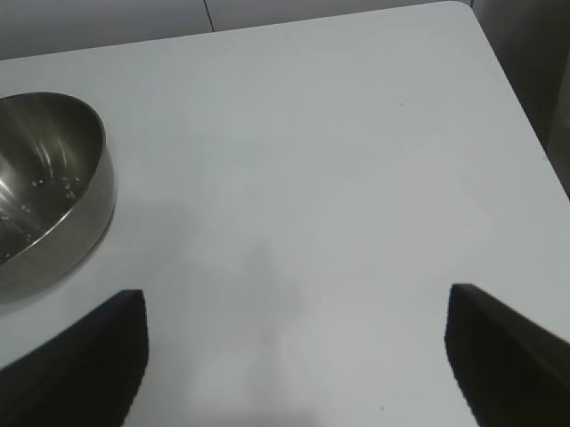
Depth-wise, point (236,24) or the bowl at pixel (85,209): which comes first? The bowl at pixel (85,209).
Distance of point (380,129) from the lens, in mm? 480 mm.
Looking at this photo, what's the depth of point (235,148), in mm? 491 mm.
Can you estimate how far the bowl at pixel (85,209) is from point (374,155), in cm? 27.0 cm.
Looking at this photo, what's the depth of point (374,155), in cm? 45.8 cm.
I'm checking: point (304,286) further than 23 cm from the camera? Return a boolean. True
